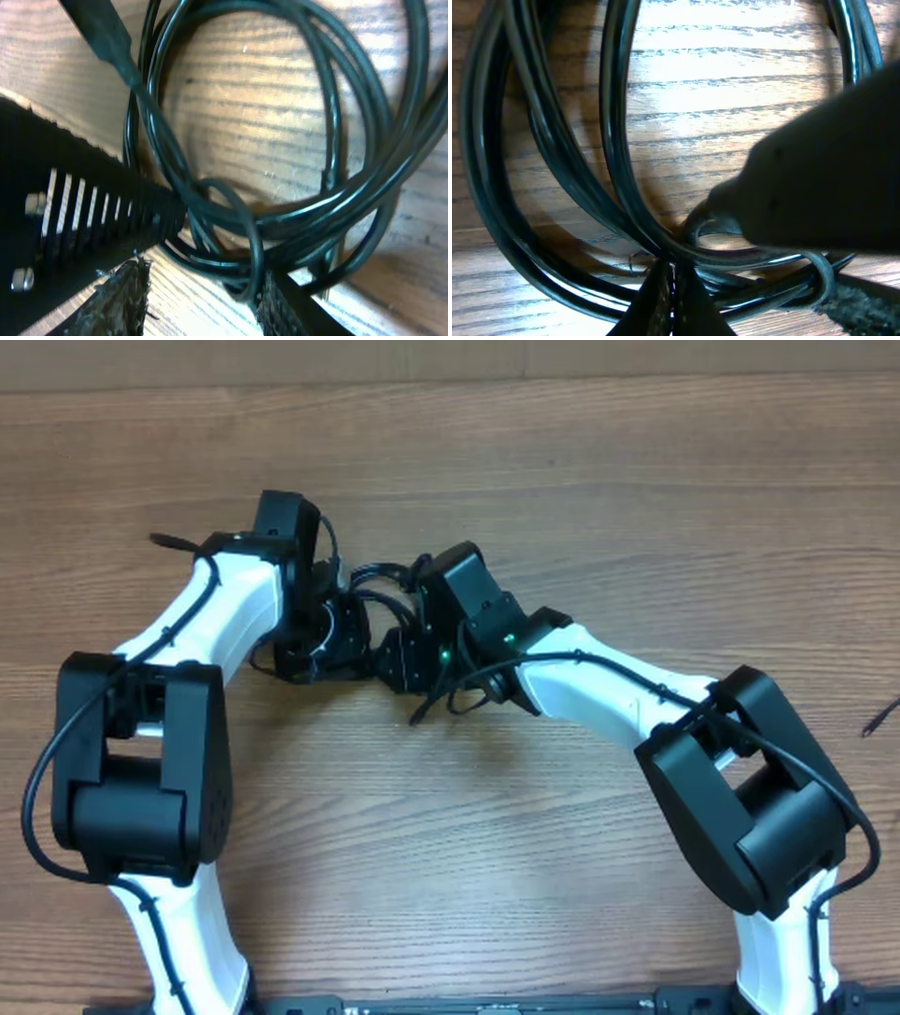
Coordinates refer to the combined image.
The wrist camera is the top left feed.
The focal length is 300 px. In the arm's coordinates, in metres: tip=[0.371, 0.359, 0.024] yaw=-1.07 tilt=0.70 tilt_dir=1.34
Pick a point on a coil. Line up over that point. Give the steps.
Coil: at (313, 140)
Spot straight below the gripper: (243, 258)
Error right in the picture ≈ 0.024 m
Error up in the picture ≈ 0.045 m
Picture right, in the arm's axes = (cos(yaw), sin(yaw)) = (cos(-1.07), sin(-1.07)) = (0.480, -0.877)
Picture up, in the arm's axes = (-sin(yaw), cos(yaw)) = (0.877, 0.480)
Move = error right × picture right + error up × picture up = 0.024 × (0.480, -0.877) + 0.045 × (0.877, 0.480) = (0.051, 0.001) m
New position = tip + move = (0.371, 0.359) + (0.051, 0.001) = (0.422, 0.360) m
Length of the move = √(0.051² + 0.001²) = 0.051 m
Already lined up (within 0.02 m)? 0.051 ≥ 0.02, so no
